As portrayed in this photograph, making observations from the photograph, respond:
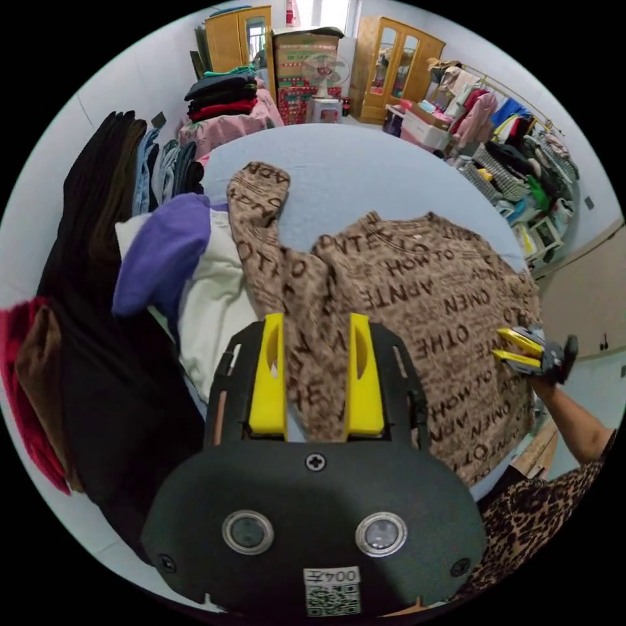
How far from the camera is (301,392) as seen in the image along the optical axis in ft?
0.877

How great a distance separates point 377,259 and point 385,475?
0.338m

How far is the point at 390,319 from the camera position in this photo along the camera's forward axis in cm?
30.0

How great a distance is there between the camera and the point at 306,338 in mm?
288

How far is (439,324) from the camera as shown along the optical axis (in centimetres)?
30.2

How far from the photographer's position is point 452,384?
27.7cm

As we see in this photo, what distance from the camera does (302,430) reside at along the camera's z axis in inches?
10.27

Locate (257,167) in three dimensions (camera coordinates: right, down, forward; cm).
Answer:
(-12.5, -33.0, 31.1)

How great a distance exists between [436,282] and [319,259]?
0.778 ft

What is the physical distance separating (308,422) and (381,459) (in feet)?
0.788

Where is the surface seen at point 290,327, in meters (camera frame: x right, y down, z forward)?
(-0.039, 0.011, 0.290)

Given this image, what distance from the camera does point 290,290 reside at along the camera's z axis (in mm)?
302

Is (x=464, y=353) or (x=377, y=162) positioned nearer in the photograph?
(x=464, y=353)

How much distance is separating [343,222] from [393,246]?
11.0cm

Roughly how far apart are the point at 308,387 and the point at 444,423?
0.265 meters

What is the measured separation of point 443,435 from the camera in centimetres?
25.4

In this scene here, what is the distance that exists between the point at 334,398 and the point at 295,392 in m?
0.061

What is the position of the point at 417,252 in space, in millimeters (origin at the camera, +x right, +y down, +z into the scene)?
(209, -138, 333)

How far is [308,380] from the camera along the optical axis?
0.273m
